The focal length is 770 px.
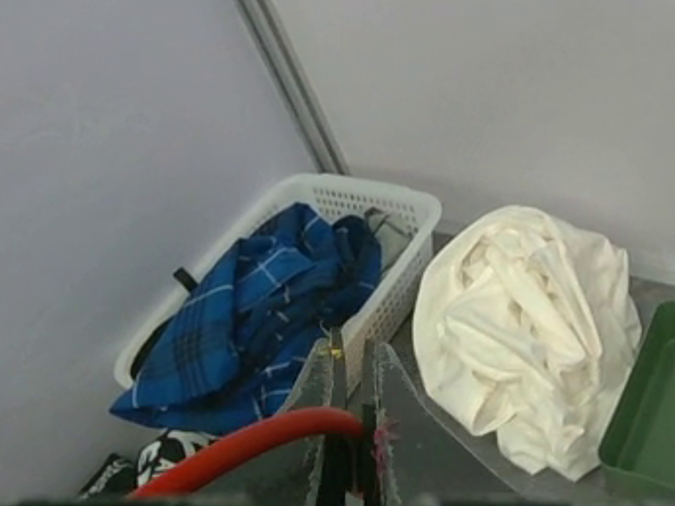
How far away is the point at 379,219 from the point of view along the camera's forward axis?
894 mm

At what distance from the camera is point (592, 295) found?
0.72m

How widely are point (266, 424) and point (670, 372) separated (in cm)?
69.0

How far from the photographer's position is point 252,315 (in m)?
0.71

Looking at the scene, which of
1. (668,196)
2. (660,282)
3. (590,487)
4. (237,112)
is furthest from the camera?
(237,112)

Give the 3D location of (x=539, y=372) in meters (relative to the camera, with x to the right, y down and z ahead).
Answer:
(0.183, 0.108, 0.682)

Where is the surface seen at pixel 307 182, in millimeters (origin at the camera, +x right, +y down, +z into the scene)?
(-37, -89, 974)

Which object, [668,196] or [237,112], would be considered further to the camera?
[237,112]

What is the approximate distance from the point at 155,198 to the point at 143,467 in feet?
0.96

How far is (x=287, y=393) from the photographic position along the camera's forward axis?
70.7 centimetres

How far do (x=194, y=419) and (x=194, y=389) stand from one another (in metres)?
0.03

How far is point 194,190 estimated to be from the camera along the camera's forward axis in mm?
904

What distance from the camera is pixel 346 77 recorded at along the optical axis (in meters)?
0.91

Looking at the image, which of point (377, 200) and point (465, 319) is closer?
point (465, 319)

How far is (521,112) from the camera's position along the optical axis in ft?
2.54

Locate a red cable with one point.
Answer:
[254,442]

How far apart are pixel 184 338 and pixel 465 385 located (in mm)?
268

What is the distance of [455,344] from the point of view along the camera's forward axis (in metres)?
0.75
